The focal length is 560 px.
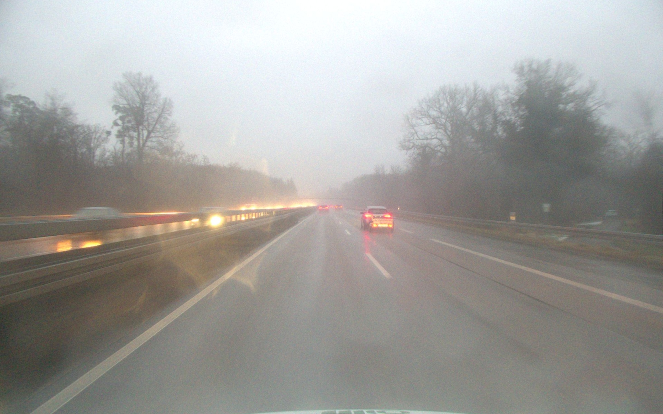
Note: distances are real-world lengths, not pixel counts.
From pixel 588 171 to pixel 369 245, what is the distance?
163 ft

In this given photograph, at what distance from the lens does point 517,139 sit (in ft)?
202

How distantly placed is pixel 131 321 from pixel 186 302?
1703 mm

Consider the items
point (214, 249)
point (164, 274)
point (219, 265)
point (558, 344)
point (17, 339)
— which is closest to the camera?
point (17, 339)

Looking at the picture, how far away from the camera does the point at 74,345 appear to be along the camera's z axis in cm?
558

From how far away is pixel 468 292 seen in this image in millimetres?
10314

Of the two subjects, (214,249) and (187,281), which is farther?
(214,249)

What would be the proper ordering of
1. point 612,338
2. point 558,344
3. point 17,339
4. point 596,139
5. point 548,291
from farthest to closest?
point 596,139 → point 548,291 → point 612,338 → point 558,344 → point 17,339

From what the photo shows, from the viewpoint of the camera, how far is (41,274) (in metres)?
6.41

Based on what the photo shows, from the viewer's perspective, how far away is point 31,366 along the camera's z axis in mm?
4970

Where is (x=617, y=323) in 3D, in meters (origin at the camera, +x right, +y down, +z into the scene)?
(3.82, 1.55, 7.57)

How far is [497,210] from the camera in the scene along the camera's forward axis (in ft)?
102

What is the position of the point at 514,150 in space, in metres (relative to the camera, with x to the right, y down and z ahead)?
(19.06, -5.45, 59.95)

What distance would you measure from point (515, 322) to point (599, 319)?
127 cm

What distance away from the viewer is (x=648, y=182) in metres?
33.4

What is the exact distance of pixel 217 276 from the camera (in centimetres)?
1175

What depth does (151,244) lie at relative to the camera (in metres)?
12.1

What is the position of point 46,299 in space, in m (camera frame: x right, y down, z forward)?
(-4.13, 1.30, 7.91)

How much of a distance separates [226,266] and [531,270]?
304 inches

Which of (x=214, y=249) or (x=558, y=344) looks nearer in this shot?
(x=558, y=344)

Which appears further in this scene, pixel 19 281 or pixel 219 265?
pixel 219 265

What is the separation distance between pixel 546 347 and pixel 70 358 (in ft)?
16.2

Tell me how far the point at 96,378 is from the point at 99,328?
54.3 inches
